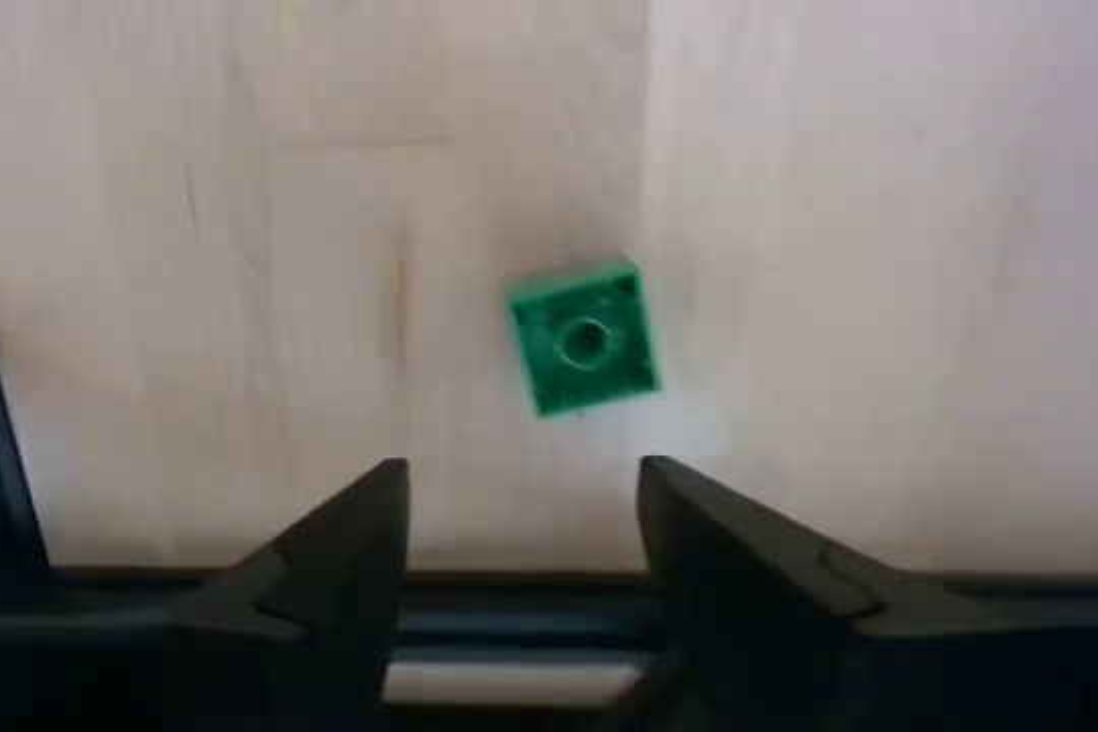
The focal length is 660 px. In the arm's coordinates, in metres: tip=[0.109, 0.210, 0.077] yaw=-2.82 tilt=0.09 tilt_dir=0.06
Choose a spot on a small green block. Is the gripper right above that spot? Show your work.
Small green block: at (584, 340)
Spot straight below the gripper: (522, 376)
Offset right in the image ~ 0.015 m
Offset up in the image ~ 0.009 m
Image right, in the arm's axes = (cos(yaw), sin(yaw)) = (cos(-2.82), sin(-2.82)) = (-0.949, -0.316)
Image up, in the arm's axes = (-sin(yaw), cos(yaw)) = (0.316, -0.949)
Move = offset right * image right + offset up * image up = 0.015 * (-0.949, -0.316) + 0.009 * (0.316, -0.949) = (-0.011, -0.013) m
New position = tip + move = (0.109, 0.210) + (-0.011, -0.013) = (0.098, 0.197) m
Distance to move = sqrt((-0.011)**2 + (-0.013)**2) = 0.017 m
Lined up (within 0.02 m)? 0.017 < 0.02, so yes
